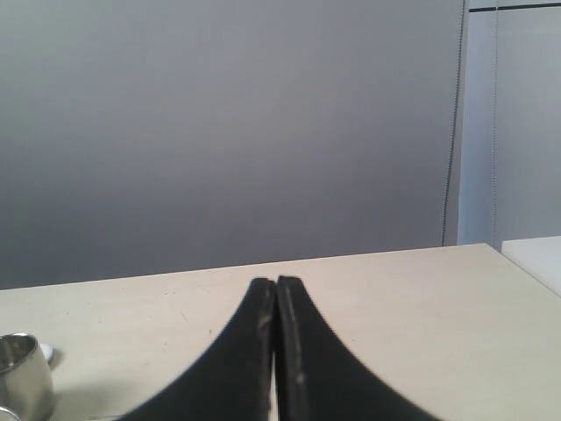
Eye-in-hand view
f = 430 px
Operator: Now find how far the surface at (x=402, y=297) is from the surface at (x=195, y=32).
Options: 104.2 centimetres | 58.6 centimetres | 185.5 centimetres
Robot: 58.6 centimetres
Operator: For this image, determine the depth of the surface at (x=516, y=53).
Options: 45.6 centimetres | 86.0 centimetres
Robot: 86.0 centimetres
Operator: So which is further, the surface at (x=93, y=348) or the surface at (x=497, y=269)?
Options: the surface at (x=497, y=269) | the surface at (x=93, y=348)
Robot: the surface at (x=497, y=269)
Operator: What's nearer the camera in this picture, the surface at (x=402, y=297) or the surface at (x=195, y=32)?
Options: the surface at (x=402, y=297) | the surface at (x=195, y=32)
Robot: the surface at (x=402, y=297)
